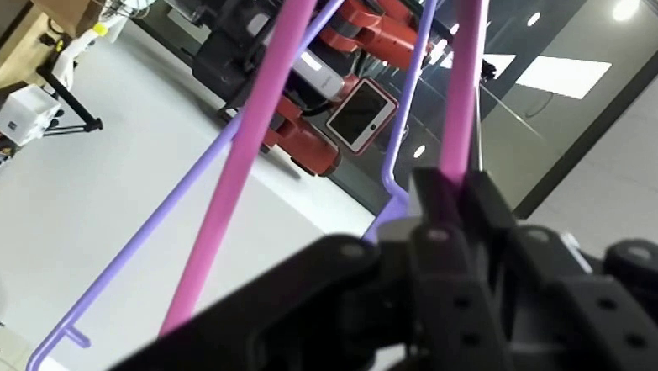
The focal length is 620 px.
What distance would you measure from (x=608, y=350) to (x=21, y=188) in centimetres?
241.3

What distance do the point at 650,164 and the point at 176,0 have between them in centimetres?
207.6

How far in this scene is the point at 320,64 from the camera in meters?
2.42

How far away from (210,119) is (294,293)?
7.995 ft

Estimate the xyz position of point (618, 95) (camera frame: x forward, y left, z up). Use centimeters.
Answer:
(326.2, -156.1, 48.5)

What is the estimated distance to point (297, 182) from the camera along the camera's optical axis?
2.60 m

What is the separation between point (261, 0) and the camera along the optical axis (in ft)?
7.69

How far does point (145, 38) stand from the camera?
2.86 m

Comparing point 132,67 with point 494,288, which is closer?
point 494,288

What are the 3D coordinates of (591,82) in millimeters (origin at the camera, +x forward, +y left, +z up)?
(3487, -1510, 592)

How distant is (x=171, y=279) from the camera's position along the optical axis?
7.290 feet

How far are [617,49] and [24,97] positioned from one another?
9.903 ft

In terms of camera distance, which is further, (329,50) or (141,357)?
(329,50)

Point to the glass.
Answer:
[600, 39]

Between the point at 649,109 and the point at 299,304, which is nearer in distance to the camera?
the point at 299,304

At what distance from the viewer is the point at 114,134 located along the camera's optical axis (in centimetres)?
222.2

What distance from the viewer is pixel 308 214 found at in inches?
90.04

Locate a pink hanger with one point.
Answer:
(255, 126)

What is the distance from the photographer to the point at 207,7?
2043 mm
